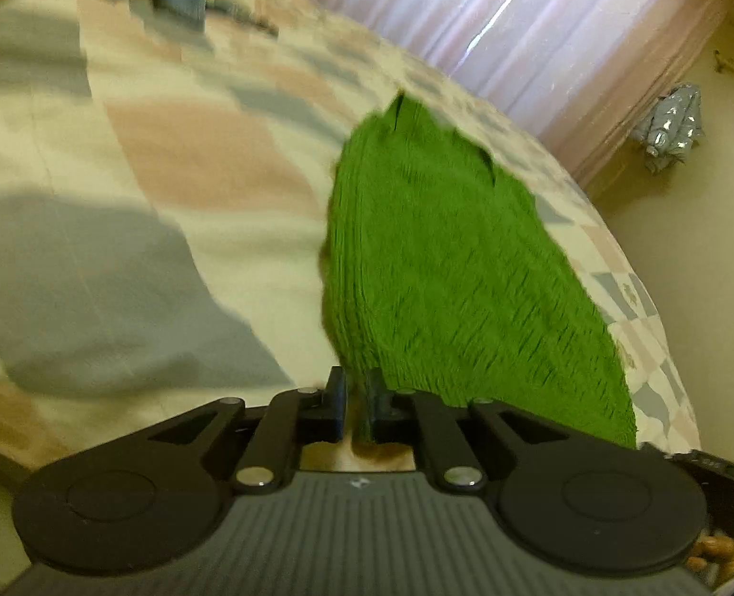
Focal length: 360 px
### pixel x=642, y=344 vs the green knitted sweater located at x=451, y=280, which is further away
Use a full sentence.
Comparing how far pixel x=642, y=344 and the green knitted sweater located at x=451, y=280 are from the camera, the farther is pixel x=642, y=344.

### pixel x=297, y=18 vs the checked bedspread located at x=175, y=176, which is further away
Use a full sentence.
Comparing how far pixel x=297, y=18 and the checked bedspread located at x=175, y=176 are from the camera, the farther is pixel x=297, y=18.

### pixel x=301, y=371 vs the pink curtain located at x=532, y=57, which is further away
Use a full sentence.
Comparing how far pixel x=301, y=371 and the pink curtain located at x=532, y=57 are from the camera, the farther is the pink curtain located at x=532, y=57.

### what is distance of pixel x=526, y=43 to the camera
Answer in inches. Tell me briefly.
The range from the camera to pixel x=526, y=43 is 54.8 inches.

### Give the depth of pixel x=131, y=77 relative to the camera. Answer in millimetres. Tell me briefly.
In camera coordinates, pixel x=131, y=77 has a depth of 213 millimetres.

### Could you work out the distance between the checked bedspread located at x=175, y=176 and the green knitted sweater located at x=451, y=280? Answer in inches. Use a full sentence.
The distance from the checked bedspread located at x=175, y=176 to the green knitted sweater located at x=451, y=280 is 8.4 inches.

